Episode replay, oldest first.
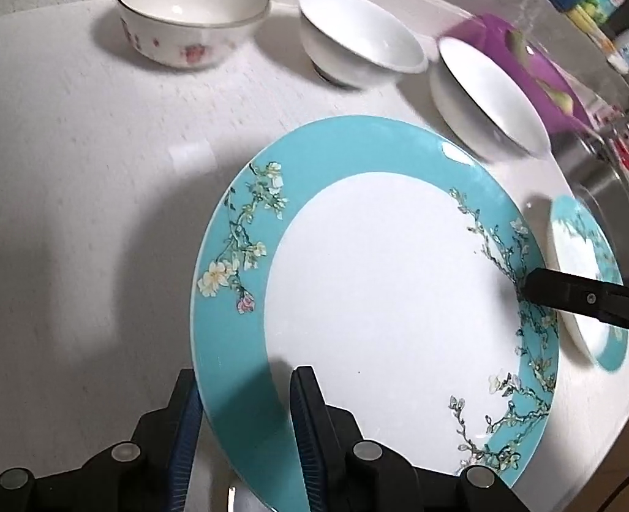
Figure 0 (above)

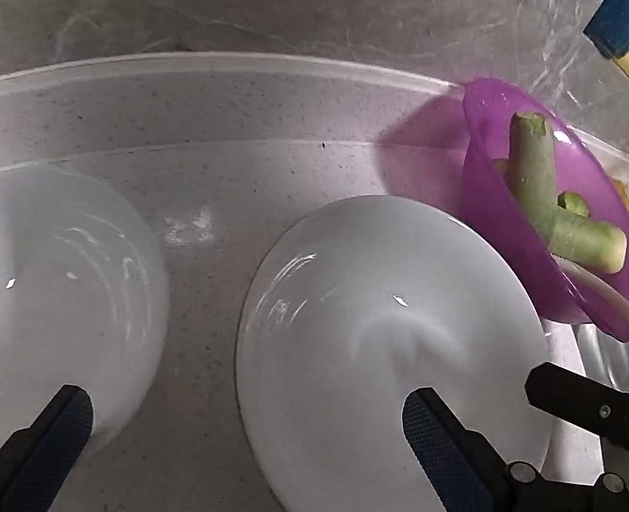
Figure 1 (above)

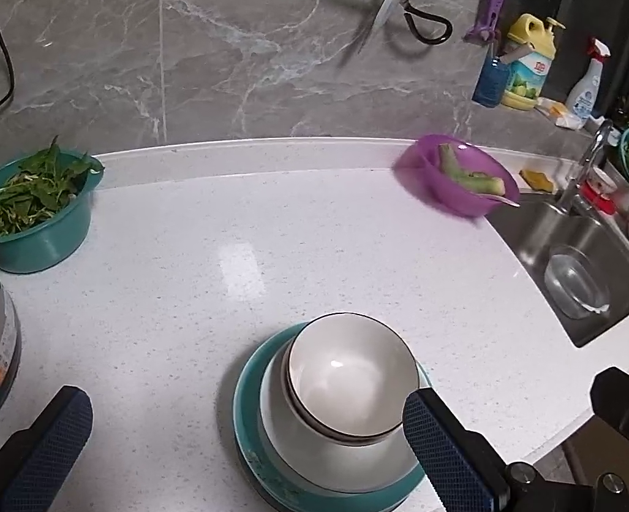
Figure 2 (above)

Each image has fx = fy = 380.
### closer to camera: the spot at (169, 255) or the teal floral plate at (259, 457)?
The teal floral plate at (259, 457).

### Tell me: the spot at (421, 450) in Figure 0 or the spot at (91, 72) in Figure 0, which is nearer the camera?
The spot at (421, 450) in Figure 0.

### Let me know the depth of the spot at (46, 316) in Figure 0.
Approximately 15.0 centimeters.

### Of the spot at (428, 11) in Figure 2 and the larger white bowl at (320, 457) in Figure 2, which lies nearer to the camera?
The larger white bowl at (320, 457) in Figure 2.

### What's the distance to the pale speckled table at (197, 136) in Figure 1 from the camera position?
Approximately 21.8 centimeters.

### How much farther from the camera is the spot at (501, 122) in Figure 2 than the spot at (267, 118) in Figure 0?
50.2 centimeters.

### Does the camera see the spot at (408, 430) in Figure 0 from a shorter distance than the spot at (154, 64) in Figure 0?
Yes.

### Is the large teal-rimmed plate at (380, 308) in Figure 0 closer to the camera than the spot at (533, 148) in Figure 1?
Yes.

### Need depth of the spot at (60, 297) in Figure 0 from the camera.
Approximately 15.7 centimeters.

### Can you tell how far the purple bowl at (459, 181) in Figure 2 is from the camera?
Approximately 63.4 centimeters.

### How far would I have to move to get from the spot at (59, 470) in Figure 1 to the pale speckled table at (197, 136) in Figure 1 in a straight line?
Approximately 19.8 centimeters.

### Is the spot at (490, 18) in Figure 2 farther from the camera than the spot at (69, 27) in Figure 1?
Yes.

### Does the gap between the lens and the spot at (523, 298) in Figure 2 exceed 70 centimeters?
No.

